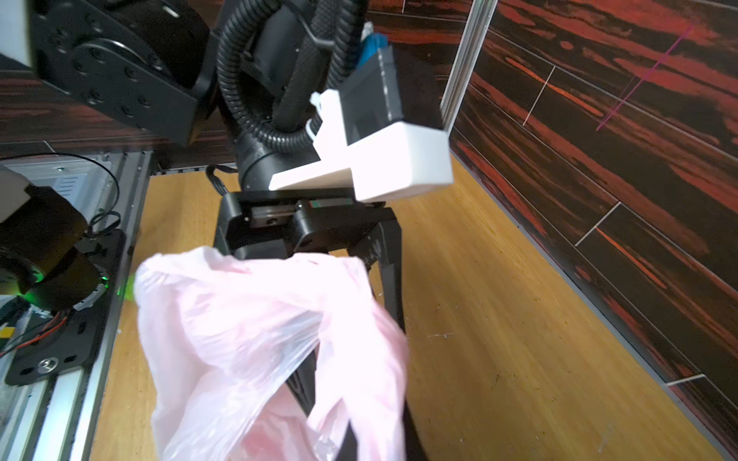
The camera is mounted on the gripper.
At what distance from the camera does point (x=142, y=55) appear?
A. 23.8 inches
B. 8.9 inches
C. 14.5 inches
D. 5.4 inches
D. 5.4 inches

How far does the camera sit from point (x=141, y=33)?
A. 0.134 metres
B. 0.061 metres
A. 0.134 metres

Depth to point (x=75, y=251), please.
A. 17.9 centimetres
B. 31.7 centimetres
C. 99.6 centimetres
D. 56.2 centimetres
B. 31.7 centimetres

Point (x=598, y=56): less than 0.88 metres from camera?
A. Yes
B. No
A. Yes

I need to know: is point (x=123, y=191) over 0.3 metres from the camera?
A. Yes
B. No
A. Yes

